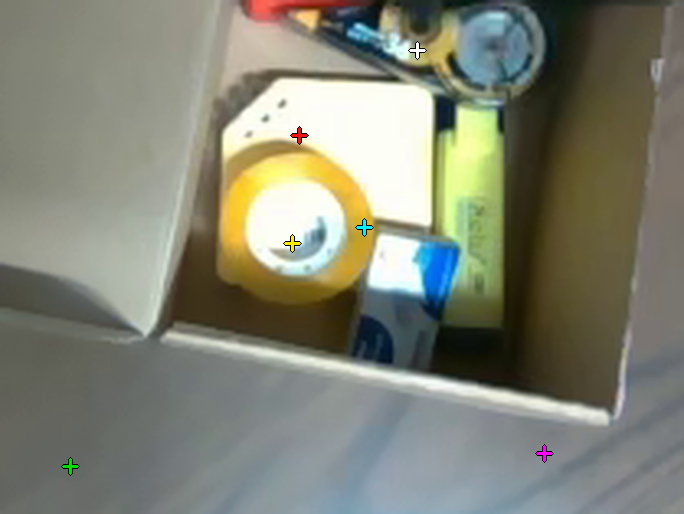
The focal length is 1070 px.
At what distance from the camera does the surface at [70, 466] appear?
401 mm

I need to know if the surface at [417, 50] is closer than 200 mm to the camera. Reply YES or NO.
NO

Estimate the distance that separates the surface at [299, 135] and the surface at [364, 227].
45 mm

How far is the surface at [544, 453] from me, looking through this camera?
431 mm

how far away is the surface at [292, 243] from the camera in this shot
400 mm

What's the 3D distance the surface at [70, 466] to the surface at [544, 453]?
180 mm

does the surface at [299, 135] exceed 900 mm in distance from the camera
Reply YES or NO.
NO

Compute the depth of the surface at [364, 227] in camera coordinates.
404 mm

